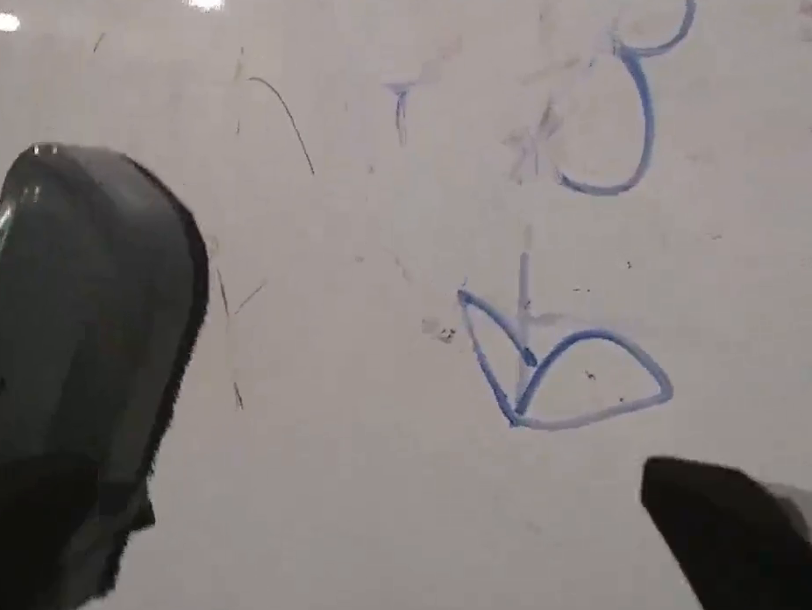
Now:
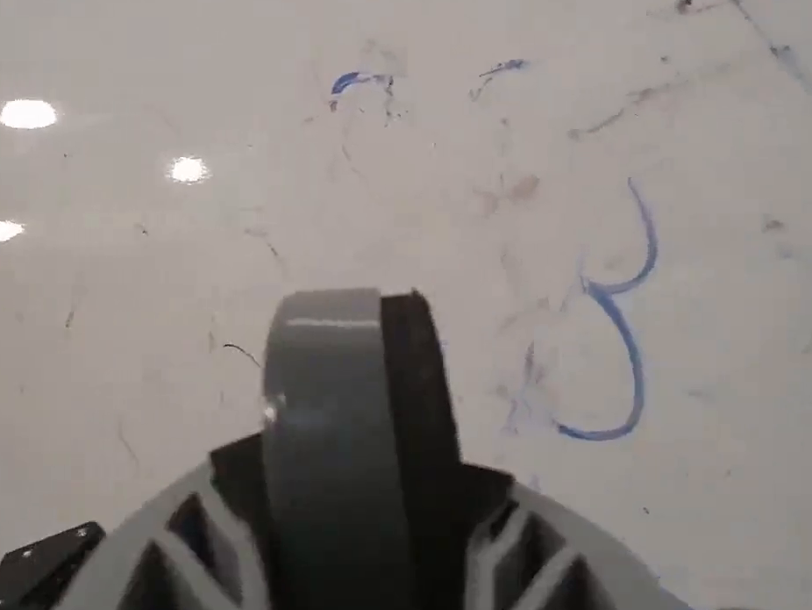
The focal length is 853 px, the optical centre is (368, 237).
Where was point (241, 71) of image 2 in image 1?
out of view
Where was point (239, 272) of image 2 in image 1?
[277, 9]
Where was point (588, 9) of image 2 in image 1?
out of view
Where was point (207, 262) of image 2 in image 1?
out of view
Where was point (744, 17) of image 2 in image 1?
out of view
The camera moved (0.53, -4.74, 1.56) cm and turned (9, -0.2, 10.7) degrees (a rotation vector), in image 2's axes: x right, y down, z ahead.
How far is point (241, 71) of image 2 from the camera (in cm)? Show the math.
In image 1: out of view, so can't triangulate
Depth ≈ 37.2 cm
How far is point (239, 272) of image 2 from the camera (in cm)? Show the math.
In image 1: (277, 9)
Lens distortion: small
With the camera's turn undone = (277, 9) rotated by (-9, 0.2, -10.7) degrees = (255, 167)
Shift in y = 167 − 272 = -105 px
Pixels from centre = 167 − 237 = -70 px
Depth = (focal length × move down − pixels from centre × move ahead) / shift = (853 × (-4.74) − (-70) × 1.56) / (-105) = (-4043.22 − (-109.2)) / (-105) = -3934.02 / (-105) = 37.5 cm
